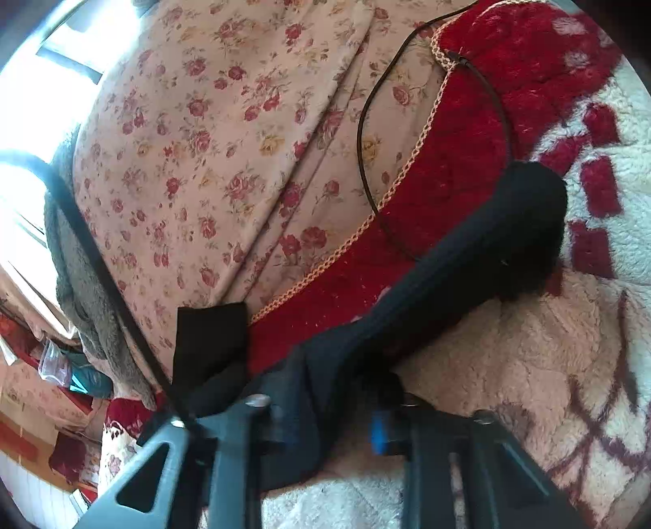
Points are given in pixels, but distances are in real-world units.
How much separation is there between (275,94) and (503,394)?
302 millimetres

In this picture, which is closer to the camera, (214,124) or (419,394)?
(419,394)

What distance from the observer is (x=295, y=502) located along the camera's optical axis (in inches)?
4.52

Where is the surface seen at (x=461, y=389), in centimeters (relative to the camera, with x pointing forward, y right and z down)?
(10.4, 6.6, 5.0)

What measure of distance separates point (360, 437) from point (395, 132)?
22.4 centimetres

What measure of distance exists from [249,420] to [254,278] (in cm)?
21.8

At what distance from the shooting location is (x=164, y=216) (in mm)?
292

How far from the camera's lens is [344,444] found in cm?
12.2

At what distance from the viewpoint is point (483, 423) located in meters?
0.06

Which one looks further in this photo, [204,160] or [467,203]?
[204,160]

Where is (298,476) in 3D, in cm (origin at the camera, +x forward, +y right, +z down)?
(12.1, -1.8, 11.5)

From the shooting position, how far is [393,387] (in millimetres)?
87

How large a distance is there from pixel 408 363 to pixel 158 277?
37.2 cm

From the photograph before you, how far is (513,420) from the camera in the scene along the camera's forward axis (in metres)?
0.08

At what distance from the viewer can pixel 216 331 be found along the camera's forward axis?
0.921ft

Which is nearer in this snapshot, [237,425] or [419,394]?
[237,425]

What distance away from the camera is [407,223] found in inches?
7.36
